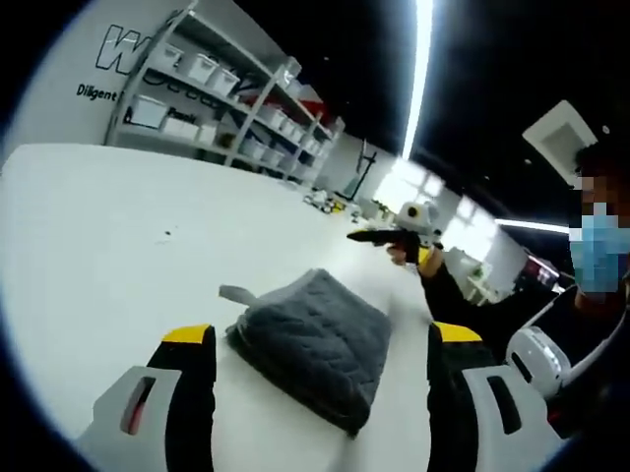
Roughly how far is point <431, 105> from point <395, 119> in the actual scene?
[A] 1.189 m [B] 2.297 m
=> A
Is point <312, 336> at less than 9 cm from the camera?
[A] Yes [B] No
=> B
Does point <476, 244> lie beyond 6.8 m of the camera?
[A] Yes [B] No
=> B
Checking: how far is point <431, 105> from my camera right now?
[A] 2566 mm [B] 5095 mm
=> A
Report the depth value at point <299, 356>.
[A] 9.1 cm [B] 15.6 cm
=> B
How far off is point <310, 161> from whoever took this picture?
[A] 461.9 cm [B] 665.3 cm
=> A
